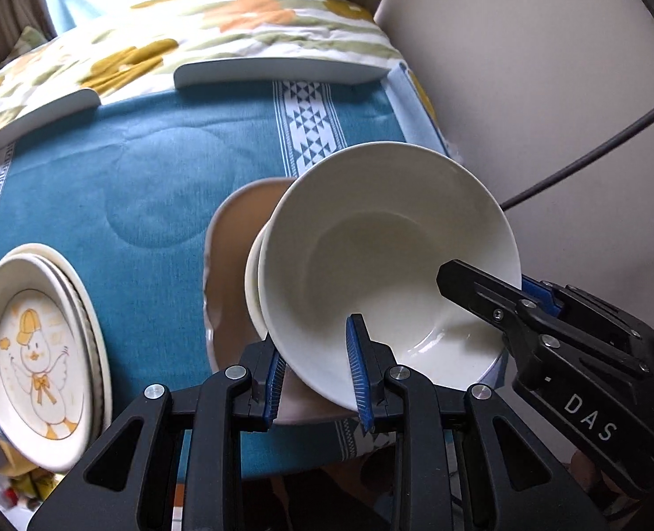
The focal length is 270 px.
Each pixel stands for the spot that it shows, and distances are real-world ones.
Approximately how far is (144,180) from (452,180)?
23.9 cm

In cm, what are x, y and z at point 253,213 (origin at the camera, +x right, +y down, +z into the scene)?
(-4.3, -3.1, 15.5)

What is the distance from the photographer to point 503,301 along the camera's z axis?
0.09 meters

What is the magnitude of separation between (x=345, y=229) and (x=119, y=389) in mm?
202

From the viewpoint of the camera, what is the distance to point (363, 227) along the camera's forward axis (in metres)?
0.14

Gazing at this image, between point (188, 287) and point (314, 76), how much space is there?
265 millimetres

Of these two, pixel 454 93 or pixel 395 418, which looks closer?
pixel 395 418

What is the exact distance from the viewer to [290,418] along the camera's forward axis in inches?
4.88

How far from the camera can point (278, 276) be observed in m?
0.10

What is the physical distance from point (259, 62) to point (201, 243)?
205 millimetres

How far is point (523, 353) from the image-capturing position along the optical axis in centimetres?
6.1

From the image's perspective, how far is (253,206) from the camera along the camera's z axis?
154mm

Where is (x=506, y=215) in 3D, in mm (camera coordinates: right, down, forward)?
(437, -117, 548)

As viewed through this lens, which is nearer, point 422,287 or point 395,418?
point 395,418

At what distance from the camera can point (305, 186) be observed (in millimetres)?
103

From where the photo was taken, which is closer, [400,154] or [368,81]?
[400,154]

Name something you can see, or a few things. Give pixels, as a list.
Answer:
- duck plate (35, 358)

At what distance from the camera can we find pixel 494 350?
0.10m
